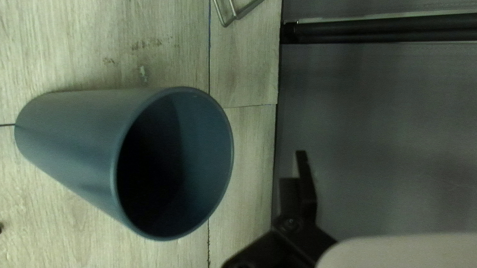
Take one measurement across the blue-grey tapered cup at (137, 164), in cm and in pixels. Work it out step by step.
Real size: about 13.4 cm
Edges: (40, 169), (233, 161)
Size in pixels = sqrt((233 - 40)^2 + (169 - 161)^2) = 193 px
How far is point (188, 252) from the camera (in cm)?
42.1
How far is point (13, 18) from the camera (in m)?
0.23
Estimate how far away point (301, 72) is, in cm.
57.9
